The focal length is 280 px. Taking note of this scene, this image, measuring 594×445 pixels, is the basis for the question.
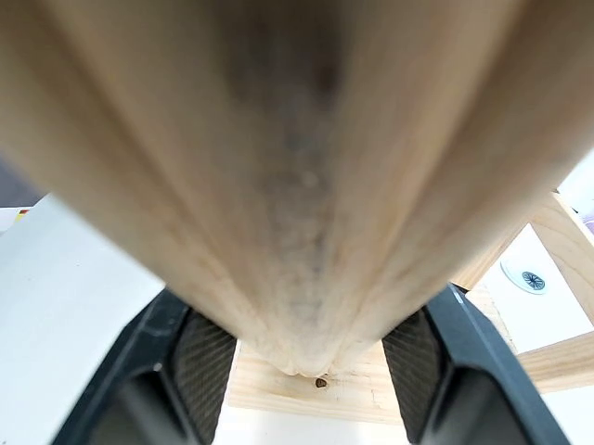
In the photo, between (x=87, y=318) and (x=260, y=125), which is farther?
(x=87, y=318)

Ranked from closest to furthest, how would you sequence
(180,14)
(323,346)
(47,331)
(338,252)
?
(180,14)
(338,252)
(323,346)
(47,331)

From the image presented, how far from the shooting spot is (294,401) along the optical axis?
18.0 centimetres

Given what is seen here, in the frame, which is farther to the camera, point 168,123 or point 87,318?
point 87,318

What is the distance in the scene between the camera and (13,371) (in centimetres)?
18.7

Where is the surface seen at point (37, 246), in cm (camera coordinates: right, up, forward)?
(-24.3, -1.5, 25.7)

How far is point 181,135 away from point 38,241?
0.320 meters

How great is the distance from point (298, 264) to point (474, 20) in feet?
0.139

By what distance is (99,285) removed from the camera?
241mm

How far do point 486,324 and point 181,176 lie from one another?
6.6cm

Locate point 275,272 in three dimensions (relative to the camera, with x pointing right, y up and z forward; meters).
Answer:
(-0.006, -0.008, 0.056)

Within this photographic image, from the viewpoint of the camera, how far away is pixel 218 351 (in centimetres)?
7.3

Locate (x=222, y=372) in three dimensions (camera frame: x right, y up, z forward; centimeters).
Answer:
(-2.2, -3.8, 7.5)

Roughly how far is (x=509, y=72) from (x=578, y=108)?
0.45 inches

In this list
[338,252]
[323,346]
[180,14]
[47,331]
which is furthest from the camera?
[47,331]

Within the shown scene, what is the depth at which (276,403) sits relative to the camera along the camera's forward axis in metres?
0.180

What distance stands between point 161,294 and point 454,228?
0.064m

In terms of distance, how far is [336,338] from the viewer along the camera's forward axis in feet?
0.235

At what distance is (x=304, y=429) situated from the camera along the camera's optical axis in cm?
17.4

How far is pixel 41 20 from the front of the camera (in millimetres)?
30

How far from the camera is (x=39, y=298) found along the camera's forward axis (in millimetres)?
224

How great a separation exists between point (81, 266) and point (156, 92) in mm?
284
